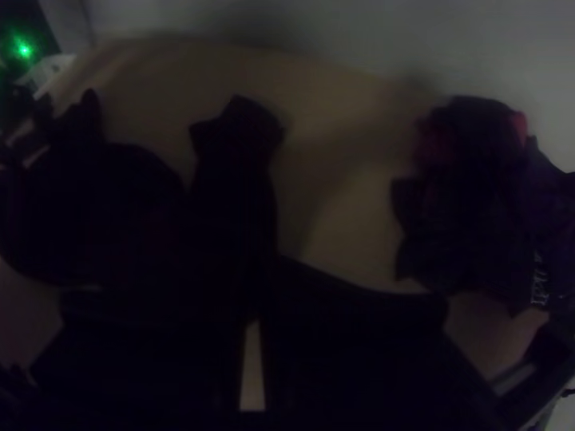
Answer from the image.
In camera coordinates, the point at (x=411, y=25) has a depth of 420 millimeters.
The scene depth at the point at (x=332, y=39) is 533 millimeters.
Looking through the camera, the point at (x=474, y=77) is about 441 millimeters away.
The 3D distance between the point at (x=324, y=25) and the point at (x=455, y=92) comes to 342 millimeters.
As the crow flies, the point at (x=296, y=70) to the point at (x=332, y=39) is 184 millimeters.
From where the picture was taken, the point at (x=129, y=85) is about 456 millimeters away.
